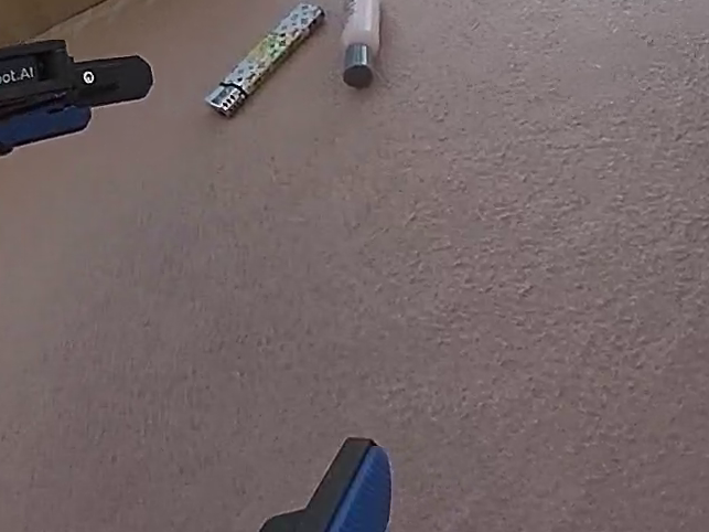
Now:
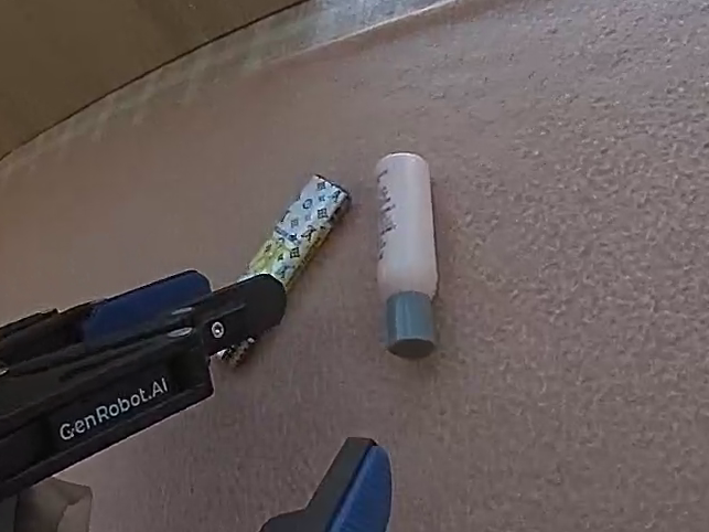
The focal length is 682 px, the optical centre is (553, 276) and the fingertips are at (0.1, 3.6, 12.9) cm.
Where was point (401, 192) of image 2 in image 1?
out of view
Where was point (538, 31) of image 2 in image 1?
out of view
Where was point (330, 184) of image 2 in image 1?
[311, 6]
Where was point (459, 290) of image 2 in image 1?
[392, 52]
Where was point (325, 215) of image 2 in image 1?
[307, 23]
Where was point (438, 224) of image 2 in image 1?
[382, 22]
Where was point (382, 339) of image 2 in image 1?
[337, 82]
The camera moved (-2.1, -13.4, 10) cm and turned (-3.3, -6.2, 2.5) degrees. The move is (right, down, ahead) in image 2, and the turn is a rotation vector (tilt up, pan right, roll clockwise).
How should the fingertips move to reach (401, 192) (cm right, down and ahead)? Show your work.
Match in image 1: out of view, so can't triangulate
Depth: about 22.9 cm
Right of the camera = (x - centre x) * depth / focal length = (401 - 553) * 22.9 / 682 = -5.1 cm
Down from the camera = (y - centre y) * depth / focal length = (192 - 276) * 22.9 / 682 = -2.8 cm
From the fingertips = (right, down, depth) - fingertips = (-5.1, -2.8, 22.9) - (0.1, 3.6, 12.9) = (-5.2, -6.4, 10.0) cm
Between the fingers? no
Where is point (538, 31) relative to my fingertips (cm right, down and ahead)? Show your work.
Match in image 1: out of view, so can't triangulate
Depth: about 26.8 cm
Right of the camera: about -0.6 cm
Down from the camera: about -10.1 cm
From the fingertips = (right, down, depth) - fingertips = (-0.6, -10.1, 26.8) - (0.1, 3.6, 12.9) = (-0.7, -13.7, 13.9) cm
Between the fingers? no
